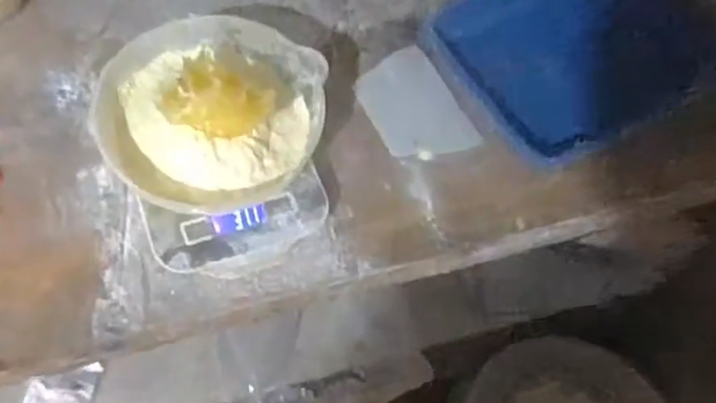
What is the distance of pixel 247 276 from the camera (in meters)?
0.55

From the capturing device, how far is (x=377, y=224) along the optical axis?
585 millimetres

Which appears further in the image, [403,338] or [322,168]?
[403,338]

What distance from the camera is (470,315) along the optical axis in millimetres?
947

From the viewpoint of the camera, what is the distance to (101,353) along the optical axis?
0.53 m

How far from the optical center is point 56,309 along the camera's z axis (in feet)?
1.70

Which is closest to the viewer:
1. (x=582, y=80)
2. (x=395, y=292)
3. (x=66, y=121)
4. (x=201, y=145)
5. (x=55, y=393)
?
(x=201, y=145)

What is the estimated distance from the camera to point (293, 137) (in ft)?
1.85

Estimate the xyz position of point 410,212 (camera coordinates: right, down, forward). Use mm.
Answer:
(39, 7, 589)

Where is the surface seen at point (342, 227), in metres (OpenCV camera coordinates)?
(-0.014, 0.020, 0.585)

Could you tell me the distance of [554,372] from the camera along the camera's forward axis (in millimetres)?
1054

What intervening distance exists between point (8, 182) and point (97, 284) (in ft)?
0.41

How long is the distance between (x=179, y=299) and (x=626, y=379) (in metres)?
0.71

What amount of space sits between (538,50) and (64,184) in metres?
0.43

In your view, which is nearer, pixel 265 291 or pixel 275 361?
pixel 265 291

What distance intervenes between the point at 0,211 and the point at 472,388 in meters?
0.72

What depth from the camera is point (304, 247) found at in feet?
1.89

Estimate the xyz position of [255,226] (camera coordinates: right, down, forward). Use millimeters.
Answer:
(-79, 18, 547)

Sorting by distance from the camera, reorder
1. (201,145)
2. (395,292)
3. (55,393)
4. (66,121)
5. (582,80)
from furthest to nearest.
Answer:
(395,292) → (55,393) → (582,80) → (66,121) → (201,145)

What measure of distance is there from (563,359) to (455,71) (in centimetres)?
54.5

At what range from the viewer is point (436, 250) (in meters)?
0.58

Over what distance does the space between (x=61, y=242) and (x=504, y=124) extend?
0.38 meters

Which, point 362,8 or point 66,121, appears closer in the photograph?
point 66,121
